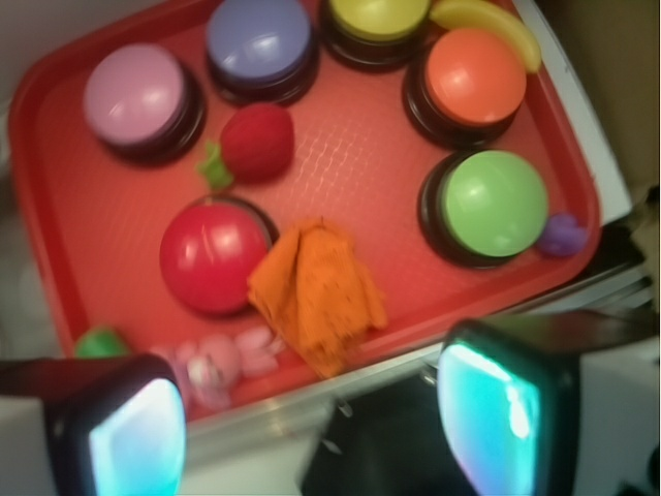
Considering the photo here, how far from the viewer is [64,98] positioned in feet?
0.827

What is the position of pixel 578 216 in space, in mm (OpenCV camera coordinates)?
(200, -28, 245)

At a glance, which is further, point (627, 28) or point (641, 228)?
point (641, 228)

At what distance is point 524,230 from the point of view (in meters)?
0.216

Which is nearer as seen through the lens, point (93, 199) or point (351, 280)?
point (351, 280)

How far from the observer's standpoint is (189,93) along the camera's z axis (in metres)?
0.232

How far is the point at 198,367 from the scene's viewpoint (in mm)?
223

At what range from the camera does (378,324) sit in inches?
8.88

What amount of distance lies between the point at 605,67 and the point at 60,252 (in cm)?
44.6

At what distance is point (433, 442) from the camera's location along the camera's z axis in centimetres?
22.6

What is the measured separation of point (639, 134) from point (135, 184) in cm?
38.9

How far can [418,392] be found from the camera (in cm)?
23.0

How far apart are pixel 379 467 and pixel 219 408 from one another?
11.7 cm

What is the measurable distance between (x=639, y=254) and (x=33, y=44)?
1.639ft

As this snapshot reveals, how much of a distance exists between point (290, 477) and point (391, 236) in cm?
18.7

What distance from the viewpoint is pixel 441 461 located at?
22.5cm

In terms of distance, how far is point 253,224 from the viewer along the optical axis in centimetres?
22.3

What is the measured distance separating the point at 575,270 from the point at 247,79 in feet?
0.876

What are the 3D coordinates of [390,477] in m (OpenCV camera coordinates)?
(0.052, 0.152, 0.223)

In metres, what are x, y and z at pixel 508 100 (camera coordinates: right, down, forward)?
(0.129, -0.101, 0.217)
